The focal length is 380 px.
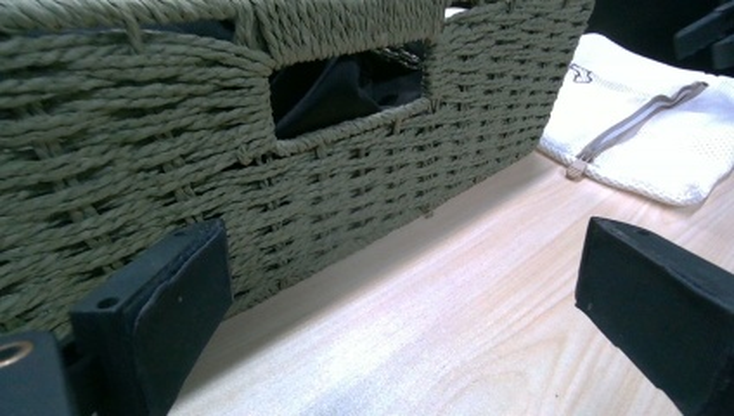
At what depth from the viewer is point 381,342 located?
16.3cm

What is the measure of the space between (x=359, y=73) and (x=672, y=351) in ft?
0.450

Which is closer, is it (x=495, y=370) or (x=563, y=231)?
(x=495, y=370)

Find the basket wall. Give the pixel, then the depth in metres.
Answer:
[173, 130], 0.114 metres

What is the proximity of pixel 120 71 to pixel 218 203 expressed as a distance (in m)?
0.053

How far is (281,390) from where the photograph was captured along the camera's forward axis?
0.468 feet

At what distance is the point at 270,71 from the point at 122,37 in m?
0.043

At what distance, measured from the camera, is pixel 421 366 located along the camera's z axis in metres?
0.156

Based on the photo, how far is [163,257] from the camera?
0.237ft

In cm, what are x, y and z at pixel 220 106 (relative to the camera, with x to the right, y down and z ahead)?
(-4.7, -3.3, 12.1)

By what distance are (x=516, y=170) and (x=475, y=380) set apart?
0.174m

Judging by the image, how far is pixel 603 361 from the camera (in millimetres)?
167

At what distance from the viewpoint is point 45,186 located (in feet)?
0.326

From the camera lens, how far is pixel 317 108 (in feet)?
0.489

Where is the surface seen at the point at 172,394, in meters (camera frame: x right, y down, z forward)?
(-0.036, 0.034, 0.068)

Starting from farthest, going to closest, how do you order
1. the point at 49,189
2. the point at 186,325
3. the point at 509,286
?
the point at 509,286, the point at 49,189, the point at 186,325

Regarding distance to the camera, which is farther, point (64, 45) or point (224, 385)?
point (224, 385)

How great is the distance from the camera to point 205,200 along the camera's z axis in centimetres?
13.3
